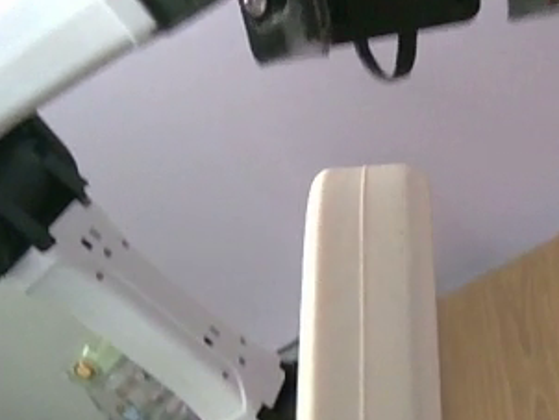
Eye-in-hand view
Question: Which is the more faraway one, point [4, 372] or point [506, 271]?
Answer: Point [4, 372]

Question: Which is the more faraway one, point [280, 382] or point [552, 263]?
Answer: Point [552, 263]

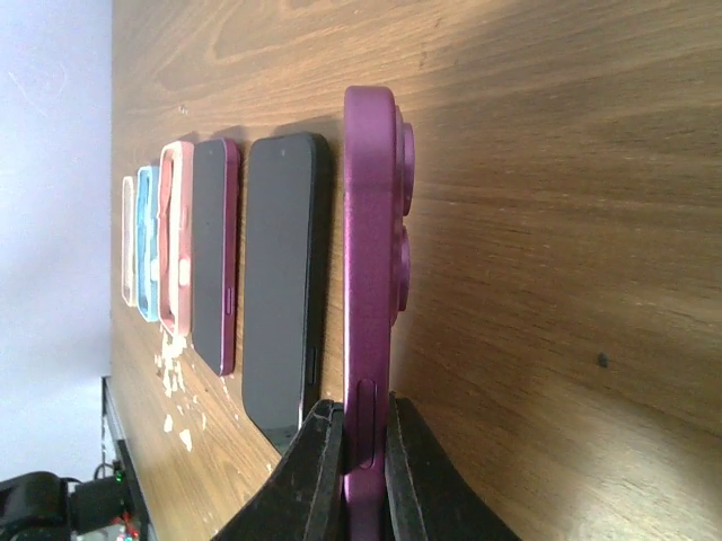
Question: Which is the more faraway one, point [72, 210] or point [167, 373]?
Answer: Point [72, 210]

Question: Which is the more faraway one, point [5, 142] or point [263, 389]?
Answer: Point [5, 142]

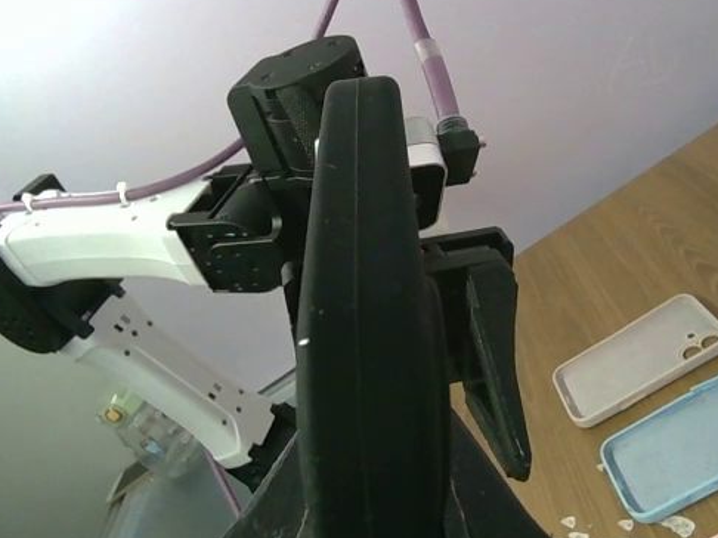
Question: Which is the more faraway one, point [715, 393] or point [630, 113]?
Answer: Point [630, 113]

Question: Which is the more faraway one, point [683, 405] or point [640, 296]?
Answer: Point [640, 296]

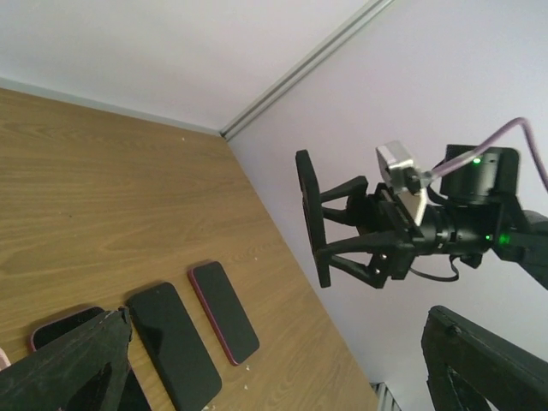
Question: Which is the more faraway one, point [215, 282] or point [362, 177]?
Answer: Point [215, 282]

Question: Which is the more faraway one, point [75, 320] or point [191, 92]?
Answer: Point [191, 92]

